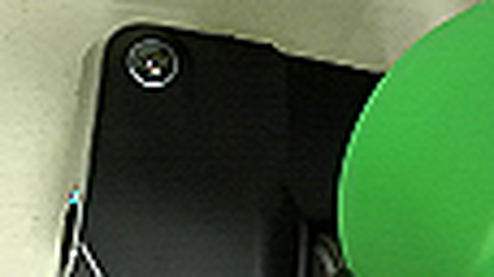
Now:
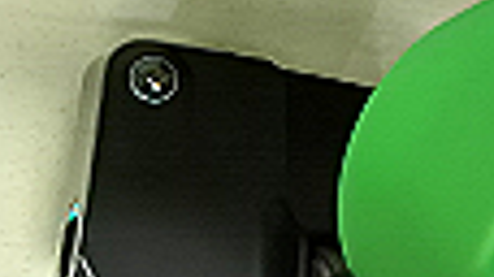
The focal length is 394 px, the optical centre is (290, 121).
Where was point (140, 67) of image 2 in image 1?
[140, 49]
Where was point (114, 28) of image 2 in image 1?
[114, 9]
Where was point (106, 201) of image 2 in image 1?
[105, 187]
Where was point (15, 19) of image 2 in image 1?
[13, 0]
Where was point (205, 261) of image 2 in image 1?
[205, 247]
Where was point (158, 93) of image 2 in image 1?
[157, 76]
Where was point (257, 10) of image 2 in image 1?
out of view
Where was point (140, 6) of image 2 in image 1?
out of view
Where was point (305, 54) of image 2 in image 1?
[308, 37]
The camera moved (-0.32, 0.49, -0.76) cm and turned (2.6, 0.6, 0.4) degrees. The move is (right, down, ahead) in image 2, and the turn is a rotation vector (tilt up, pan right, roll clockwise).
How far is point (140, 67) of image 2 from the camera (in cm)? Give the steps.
Match in image 1: (140, 49)
Lens distortion: small
Without the rotation = (140, 49) rotated by (-2.6, -0.6, -0.4) degrees = (136, 68)
Disparity in x = 136 - 140 = -4 px, too small to triangulate
Depth: about 44.8 cm
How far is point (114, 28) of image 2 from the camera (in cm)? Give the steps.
Match in image 1: (114, 9)
Lens distortion: small
Without the rotation = (114, 9) rotated by (-2.6, -0.6, -0.4) degrees = (110, 29)
Disparity in x = 110 - 114 = -4 px, too small to triangulate
Depth: about 73.5 cm
